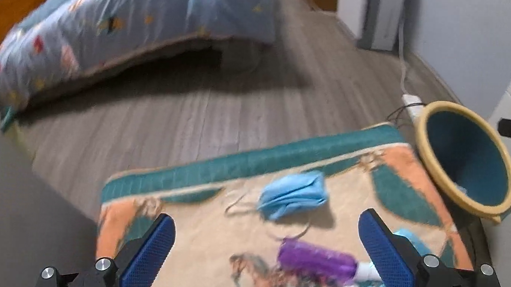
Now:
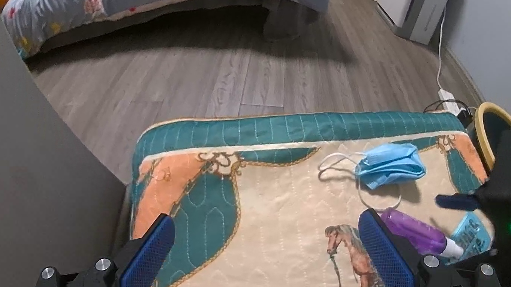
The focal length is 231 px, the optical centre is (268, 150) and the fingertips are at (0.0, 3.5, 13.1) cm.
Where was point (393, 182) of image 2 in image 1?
[295, 211]
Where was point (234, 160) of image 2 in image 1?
[158, 203]
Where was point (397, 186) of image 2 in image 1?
[304, 213]
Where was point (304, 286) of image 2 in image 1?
out of view
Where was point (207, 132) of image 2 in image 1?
[140, 183]
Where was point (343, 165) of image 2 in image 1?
[248, 200]
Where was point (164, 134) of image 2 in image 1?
[113, 186]
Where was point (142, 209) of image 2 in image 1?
[100, 245]
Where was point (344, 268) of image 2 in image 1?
out of view
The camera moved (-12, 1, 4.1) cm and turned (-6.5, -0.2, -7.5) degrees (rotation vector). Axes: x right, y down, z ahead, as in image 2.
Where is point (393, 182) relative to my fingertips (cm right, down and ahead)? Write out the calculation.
In image 1: (295, 211)
Lens distortion: too large to triangulate
Depth ≈ 24.0 cm
Right of the camera ≈ 14.7 cm
Down from the camera ≈ 3.8 cm
From the fingertips = (right, down, depth) − fingertips = (14.7, 3.8, 24.0) − (0.0, 3.5, 13.1) = (14.7, 0.3, 10.9) cm
Would closing now pinch that exact spot? no
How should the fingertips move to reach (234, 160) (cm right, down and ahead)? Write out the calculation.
In image 1: (158, 203)
Lens distortion: too large to triangulate
Depth ≈ 25.3 cm
Right of the camera = (x − centre x) × depth ÷ focal length = (234 − 268) × 25.3 ÷ 231 = -3.7 cm
Down from the camera = (y − centre y) × depth ÷ focal length = (160 − 150) × 25.3 ÷ 231 = 1.1 cm
From the fingertips = (right, down, depth) − fingertips = (-3.7, 1.1, 25.3) − (0.0, 3.5, 13.1) = (-3.7, -2.4, 12.2) cm
Would closing now pinch that exact spot? no
